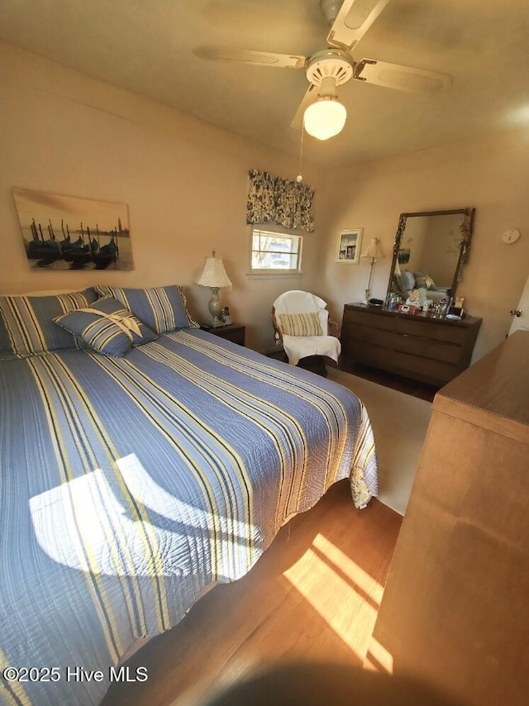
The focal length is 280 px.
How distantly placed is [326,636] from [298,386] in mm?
930

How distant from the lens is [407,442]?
2158 millimetres

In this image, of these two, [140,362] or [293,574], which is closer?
[293,574]

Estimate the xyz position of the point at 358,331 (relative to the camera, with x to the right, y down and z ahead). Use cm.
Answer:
(112, -26, 330)

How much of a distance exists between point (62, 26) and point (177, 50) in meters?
0.60

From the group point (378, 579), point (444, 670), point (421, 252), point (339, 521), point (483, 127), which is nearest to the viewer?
point (444, 670)

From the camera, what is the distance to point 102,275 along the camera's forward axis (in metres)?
2.28

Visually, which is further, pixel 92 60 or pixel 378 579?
pixel 92 60

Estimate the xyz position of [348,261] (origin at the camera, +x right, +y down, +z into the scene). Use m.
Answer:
(1.11, -1.21, 3.66)

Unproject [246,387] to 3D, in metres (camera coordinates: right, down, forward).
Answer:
(-0.08, 0.16, 1.30)

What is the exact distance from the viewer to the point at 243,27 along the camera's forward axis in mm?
1445

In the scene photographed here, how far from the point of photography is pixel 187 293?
2799 millimetres

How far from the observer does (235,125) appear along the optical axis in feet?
8.38

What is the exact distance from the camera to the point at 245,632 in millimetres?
1015

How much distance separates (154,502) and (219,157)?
9.95 ft

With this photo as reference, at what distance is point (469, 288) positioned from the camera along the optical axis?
9.34ft

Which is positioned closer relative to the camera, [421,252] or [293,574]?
[293,574]

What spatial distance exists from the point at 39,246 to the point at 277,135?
7.70 ft

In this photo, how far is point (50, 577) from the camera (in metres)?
0.55

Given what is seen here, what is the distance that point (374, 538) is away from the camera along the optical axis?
138 centimetres

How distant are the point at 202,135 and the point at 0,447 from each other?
2.85 m

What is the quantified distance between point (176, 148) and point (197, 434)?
102 inches

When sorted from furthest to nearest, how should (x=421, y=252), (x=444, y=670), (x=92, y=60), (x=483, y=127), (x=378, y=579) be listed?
(x=421, y=252) → (x=483, y=127) → (x=92, y=60) → (x=378, y=579) → (x=444, y=670)
